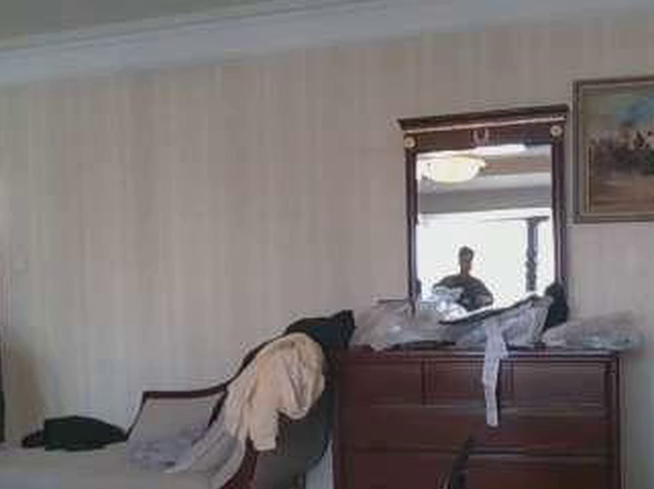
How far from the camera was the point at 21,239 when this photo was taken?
15.079 ft

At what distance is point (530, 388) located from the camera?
299.3 cm

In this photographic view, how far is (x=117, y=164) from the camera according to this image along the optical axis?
4374 mm

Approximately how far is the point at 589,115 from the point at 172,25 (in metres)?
2.142

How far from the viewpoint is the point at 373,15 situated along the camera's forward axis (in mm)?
3859

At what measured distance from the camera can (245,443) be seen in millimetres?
3119

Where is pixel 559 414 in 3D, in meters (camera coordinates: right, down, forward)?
(0.889, 0.651, 2.945)

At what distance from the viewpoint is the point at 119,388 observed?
4.306 metres

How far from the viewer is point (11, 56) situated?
4.669 meters

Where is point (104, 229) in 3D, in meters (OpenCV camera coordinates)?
(-1.161, -0.068, 4.386)

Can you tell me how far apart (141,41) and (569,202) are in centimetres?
235.2

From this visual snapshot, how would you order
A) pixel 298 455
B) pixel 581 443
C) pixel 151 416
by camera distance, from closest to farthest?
pixel 581 443 → pixel 298 455 → pixel 151 416

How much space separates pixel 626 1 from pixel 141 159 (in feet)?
8.136

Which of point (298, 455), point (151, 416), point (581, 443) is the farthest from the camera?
point (151, 416)

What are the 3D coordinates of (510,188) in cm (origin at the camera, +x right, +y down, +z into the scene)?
(81.2, -24.5, 351.6)

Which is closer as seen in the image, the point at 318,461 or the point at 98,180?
the point at 318,461

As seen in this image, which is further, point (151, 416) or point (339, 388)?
point (151, 416)

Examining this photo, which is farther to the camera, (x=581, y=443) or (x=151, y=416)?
(x=151, y=416)

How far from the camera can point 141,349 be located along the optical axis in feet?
13.979

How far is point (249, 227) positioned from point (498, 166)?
1.275 metres

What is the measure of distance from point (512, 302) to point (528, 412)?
0.635 metres

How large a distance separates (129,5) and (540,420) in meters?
2.735

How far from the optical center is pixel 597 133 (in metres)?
3.414
